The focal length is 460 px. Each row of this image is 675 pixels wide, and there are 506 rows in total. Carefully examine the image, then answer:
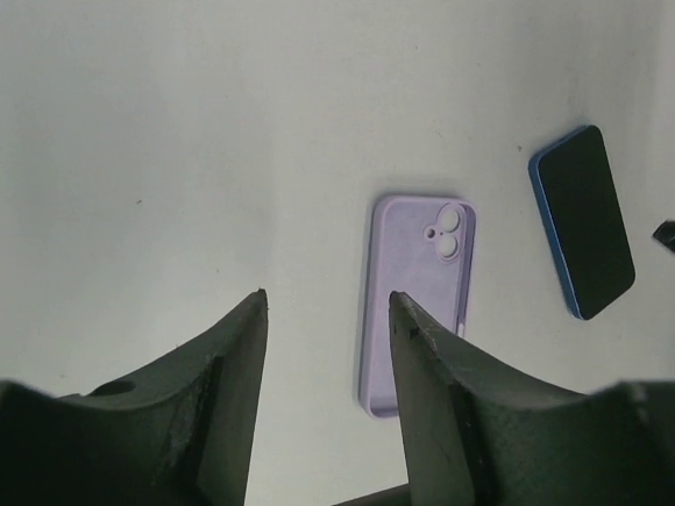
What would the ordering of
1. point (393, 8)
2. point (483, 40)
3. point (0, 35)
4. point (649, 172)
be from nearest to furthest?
point (0, 35)
point (393, 8)
point (483, 40)
point (649, 172)

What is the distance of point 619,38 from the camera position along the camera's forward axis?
13.31 inches

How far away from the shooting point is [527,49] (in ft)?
1.010

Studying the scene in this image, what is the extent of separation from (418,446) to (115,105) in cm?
20.9

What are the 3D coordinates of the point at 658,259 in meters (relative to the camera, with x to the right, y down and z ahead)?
(0.286, 0.006, 0.404)

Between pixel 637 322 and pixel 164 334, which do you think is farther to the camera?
pixel 637 322

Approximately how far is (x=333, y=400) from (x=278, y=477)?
0.060 metres

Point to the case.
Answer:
(421,297)

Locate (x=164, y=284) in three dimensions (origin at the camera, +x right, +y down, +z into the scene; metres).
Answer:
(-0.094, 0.017, 0.244)

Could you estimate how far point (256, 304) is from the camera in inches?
5.16

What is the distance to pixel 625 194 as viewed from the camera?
1.221ft

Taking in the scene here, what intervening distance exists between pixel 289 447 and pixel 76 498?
26.7 cm

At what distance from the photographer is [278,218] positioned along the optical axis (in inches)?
10.31

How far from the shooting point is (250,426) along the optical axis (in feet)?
0.392

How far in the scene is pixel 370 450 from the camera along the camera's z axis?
0.318 metres

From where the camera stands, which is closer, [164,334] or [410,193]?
[164,334]

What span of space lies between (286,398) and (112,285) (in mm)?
124

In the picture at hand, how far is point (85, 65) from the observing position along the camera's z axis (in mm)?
211
